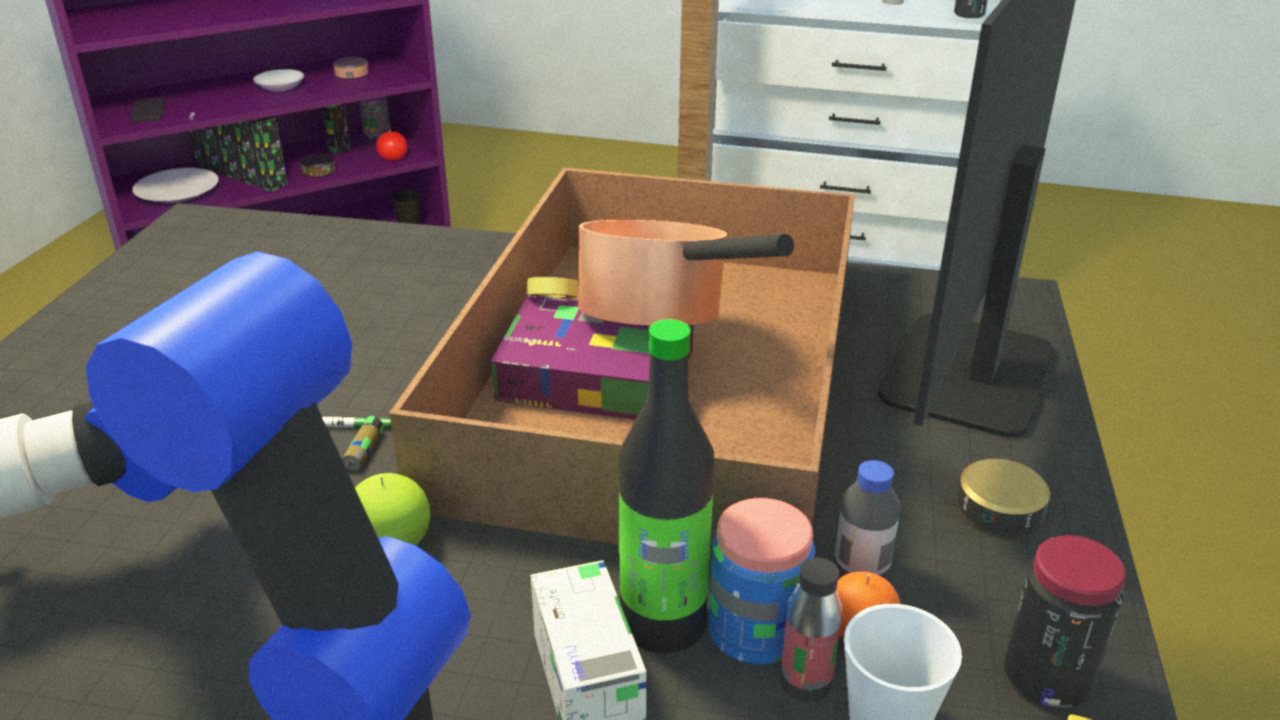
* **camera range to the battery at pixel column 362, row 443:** 1.16 metres
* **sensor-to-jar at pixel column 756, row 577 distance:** 0.88 metres
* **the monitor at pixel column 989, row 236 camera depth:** 1.14 metres
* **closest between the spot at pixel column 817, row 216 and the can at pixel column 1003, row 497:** the can at pixel column 1003, row 497
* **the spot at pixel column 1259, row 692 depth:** 2.00 metres
